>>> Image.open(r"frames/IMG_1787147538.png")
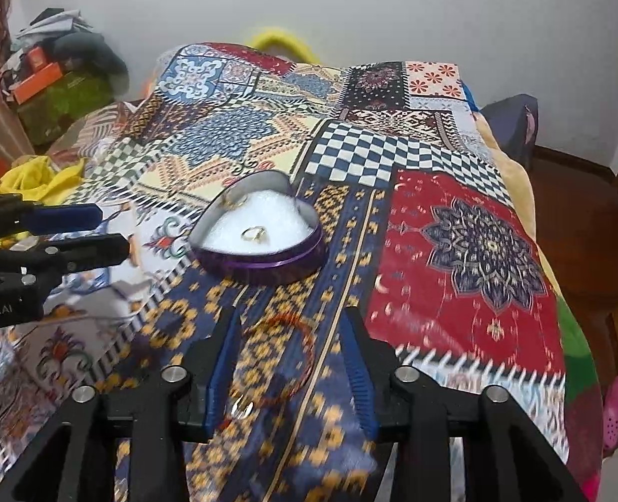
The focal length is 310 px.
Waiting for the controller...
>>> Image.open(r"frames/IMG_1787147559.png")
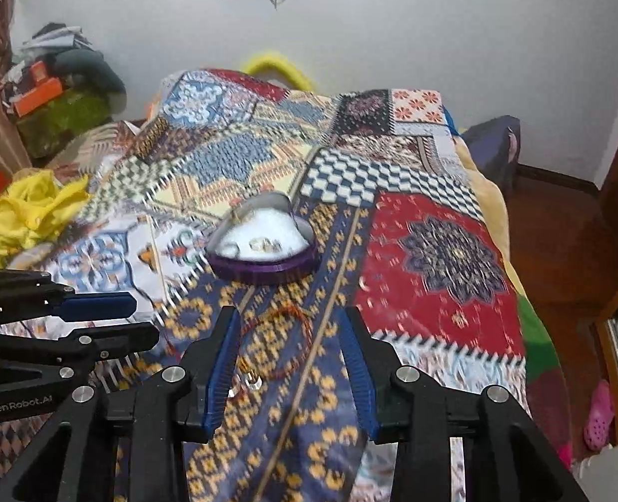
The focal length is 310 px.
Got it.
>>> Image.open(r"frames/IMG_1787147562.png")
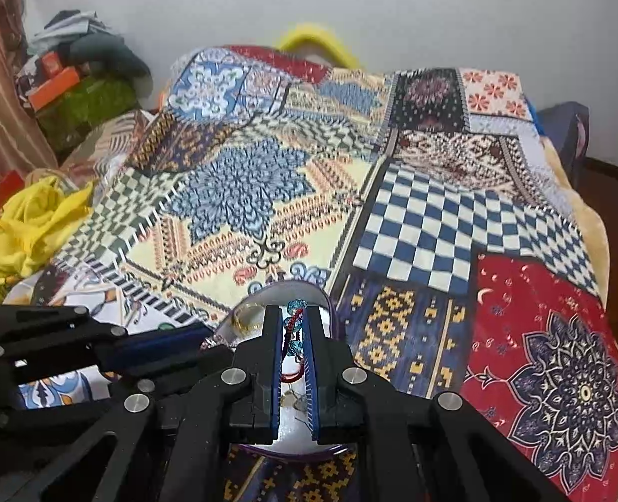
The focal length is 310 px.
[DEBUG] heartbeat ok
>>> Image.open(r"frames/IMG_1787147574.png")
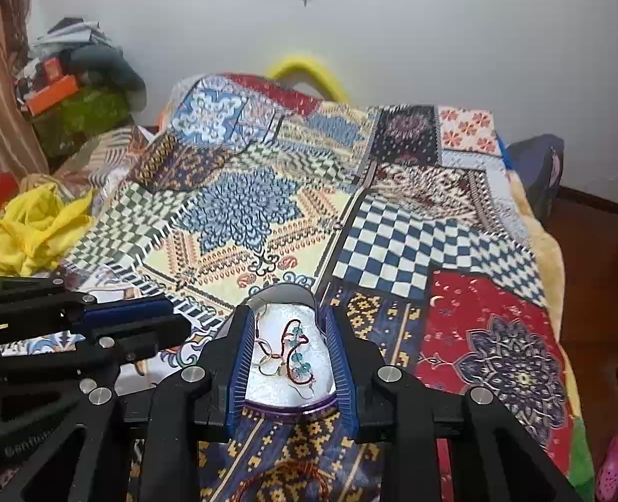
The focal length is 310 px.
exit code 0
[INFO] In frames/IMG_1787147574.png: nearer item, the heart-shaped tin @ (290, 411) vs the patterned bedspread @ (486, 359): The heart-shaped tin.
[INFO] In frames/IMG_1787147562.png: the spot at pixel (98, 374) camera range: 16.8cm.
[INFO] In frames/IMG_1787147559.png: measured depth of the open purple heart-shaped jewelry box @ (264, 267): 25.5cm.
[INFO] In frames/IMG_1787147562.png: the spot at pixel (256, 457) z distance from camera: 14.2cm.
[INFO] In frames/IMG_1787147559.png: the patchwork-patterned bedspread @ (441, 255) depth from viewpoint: 27.6cm.
